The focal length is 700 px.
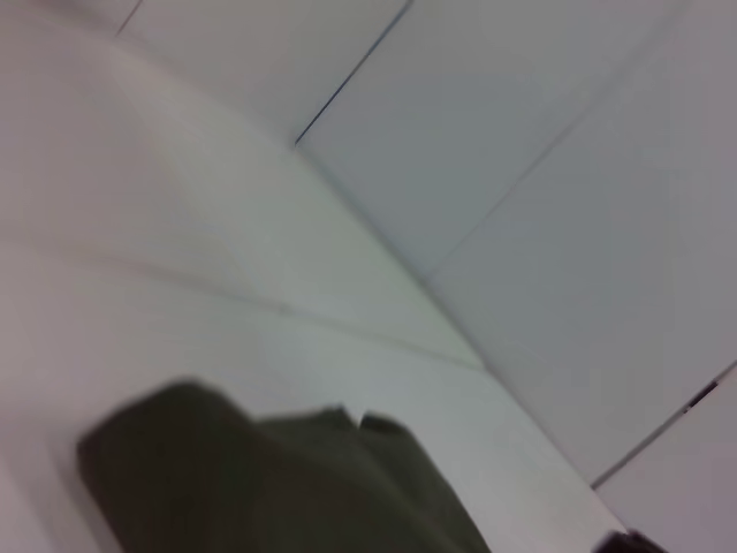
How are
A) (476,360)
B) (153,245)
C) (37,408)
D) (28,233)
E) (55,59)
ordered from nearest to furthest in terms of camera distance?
1. (37,408)
2. (28,233)
3. (153,245)
4. (55,59)
5. (476,360)

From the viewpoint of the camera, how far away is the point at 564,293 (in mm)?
907

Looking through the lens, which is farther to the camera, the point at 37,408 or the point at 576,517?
the point at 576,517

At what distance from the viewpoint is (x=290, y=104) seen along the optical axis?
43.48 inches

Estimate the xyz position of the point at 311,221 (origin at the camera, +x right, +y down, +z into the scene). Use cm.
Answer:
(-6.0, -7.2, 86.1)

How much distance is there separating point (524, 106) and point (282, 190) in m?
0.363

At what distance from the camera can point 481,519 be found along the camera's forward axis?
1.748 feet

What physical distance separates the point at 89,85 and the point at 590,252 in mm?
613

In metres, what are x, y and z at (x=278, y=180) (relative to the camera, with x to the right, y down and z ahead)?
(-0.105, -0.128, 0.897)

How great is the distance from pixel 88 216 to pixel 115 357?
140 mm

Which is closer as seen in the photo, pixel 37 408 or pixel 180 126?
pixel 37 408

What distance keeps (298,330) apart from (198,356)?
0.502 feet

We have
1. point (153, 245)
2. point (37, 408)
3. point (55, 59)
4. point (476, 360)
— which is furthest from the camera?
point (476, 360)

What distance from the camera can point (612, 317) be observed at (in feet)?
2.861

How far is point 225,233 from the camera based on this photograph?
616mm

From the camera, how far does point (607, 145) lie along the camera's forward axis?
90.8 centimetres

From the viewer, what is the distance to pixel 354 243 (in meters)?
0.929

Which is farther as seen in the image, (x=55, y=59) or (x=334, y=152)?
(x=334, y=152)

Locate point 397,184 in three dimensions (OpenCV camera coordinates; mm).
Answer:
(57, -144, 1061)

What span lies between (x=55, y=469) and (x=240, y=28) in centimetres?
82.4

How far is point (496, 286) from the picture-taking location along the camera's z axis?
0.958m

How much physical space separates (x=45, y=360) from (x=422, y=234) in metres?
0.753

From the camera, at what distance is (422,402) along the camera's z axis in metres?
0.642
